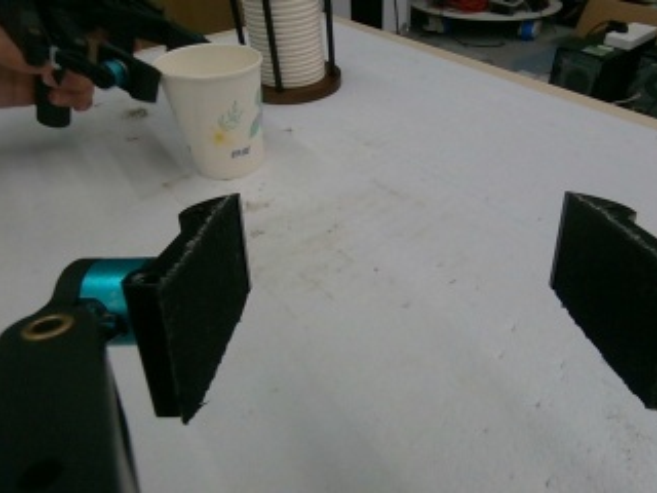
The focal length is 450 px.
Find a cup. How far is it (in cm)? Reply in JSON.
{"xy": [218, 109], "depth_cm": 29.9}
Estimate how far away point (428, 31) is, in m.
2.899
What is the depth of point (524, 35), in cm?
277.1
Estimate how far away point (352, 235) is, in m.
0.285
